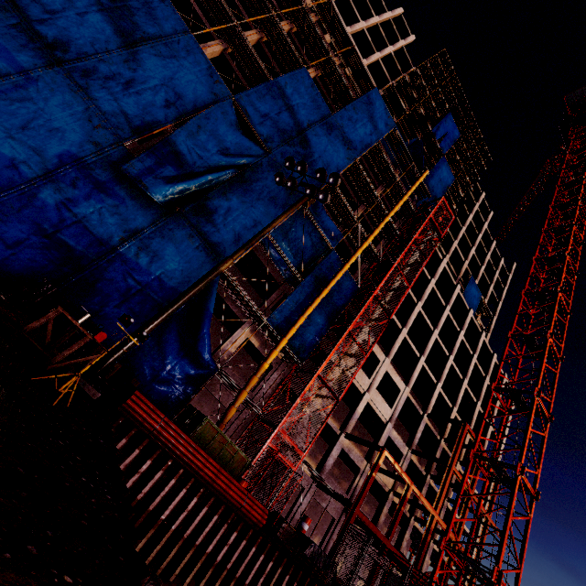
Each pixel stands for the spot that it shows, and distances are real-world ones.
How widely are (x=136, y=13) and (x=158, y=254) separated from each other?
13.3 metres

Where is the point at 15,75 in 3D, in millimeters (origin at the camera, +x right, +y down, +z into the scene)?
(-12018, -9405, 12672)

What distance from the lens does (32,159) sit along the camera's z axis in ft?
41.6

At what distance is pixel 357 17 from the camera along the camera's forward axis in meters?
38.1

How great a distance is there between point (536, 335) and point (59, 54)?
32510mm

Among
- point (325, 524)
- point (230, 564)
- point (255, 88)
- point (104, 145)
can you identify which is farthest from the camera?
point (325, 524)

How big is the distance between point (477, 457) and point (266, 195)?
66.9 ft

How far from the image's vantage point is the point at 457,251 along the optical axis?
46250 mm

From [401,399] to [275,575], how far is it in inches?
795

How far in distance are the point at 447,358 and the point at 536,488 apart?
17751mm

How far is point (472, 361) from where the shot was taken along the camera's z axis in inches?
1409

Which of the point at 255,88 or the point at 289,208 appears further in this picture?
the point at 255,88

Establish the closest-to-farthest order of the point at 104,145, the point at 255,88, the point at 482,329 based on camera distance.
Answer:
the point at 104,145 → the point at 255,88 → the point at 482,329

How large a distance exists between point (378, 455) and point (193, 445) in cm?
1505

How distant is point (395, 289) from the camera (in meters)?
24.2

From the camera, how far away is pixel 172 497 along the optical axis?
890cm

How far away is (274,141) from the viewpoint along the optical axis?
797 inches

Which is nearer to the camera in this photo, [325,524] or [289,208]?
[289,208]

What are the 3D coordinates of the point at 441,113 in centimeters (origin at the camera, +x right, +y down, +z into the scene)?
(2344, -2834, 4616)

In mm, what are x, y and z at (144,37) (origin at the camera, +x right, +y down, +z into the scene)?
(-8125, -13925, 16000)

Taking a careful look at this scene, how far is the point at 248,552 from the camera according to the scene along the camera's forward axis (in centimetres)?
997

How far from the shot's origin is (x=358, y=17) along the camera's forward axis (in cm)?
3803

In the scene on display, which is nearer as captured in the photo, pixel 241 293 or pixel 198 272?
pixel 198 272
